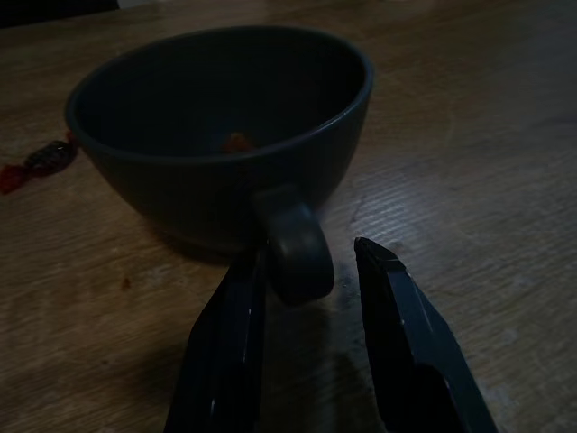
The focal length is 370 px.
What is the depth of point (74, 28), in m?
0.41
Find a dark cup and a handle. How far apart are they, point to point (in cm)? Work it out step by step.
Dark cup: pixel (216, 126), depth ≈ 17.7 cm
Handle: pixel (293, 248), depth ≈ 9.1 cm
Gap in the image plane ≈ 6.2 cm
Depth gap = 17.7 − 9.1 = 8.6 cm
Straight-line distance = √(gap in the image plane² + depth gap²) = √(6.2² + 8.6²) = 10.6 cm
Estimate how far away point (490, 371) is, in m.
0.11
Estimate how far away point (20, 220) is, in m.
0.18
